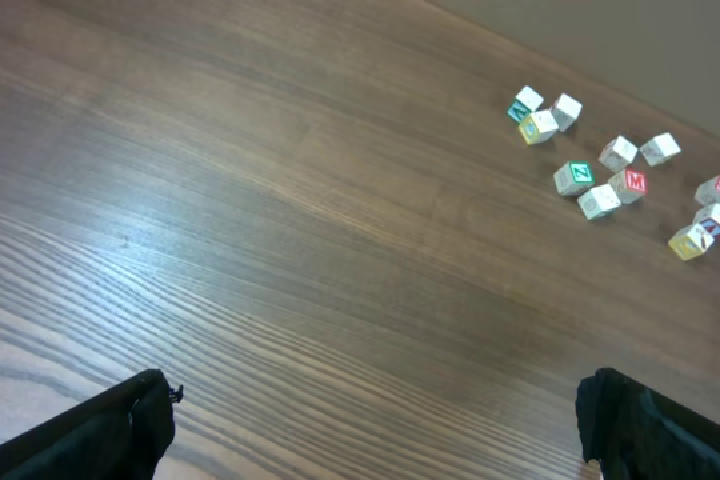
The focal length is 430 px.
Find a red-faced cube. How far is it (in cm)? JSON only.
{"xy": [628, 182], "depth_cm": 53.2}
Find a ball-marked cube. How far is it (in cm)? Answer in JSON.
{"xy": [691, 242], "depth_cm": 52.3}
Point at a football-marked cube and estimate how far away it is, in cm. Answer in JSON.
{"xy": [528, 99], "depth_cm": 54.6}
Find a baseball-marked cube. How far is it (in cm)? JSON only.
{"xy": [718, 191], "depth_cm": 56.4}
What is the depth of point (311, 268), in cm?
42.5
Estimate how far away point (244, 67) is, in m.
0.501
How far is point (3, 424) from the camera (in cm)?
32.3
